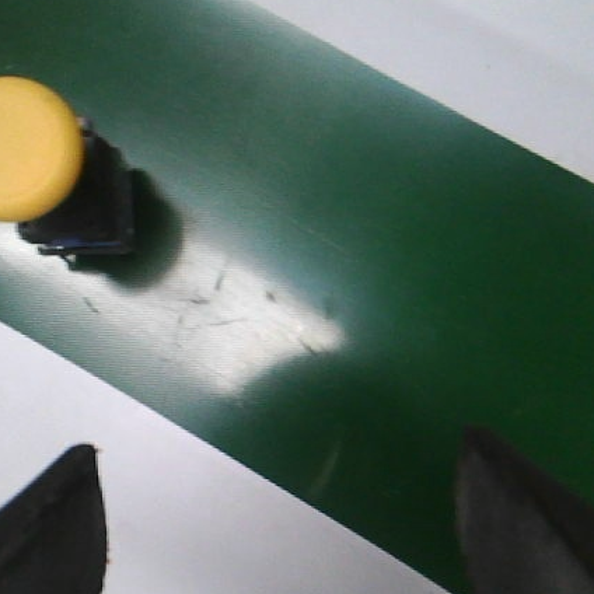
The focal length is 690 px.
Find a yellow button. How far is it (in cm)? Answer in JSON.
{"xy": [7, 149], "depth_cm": 17.3}
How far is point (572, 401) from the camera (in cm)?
23.9
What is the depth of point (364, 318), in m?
0.245
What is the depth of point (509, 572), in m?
0.093
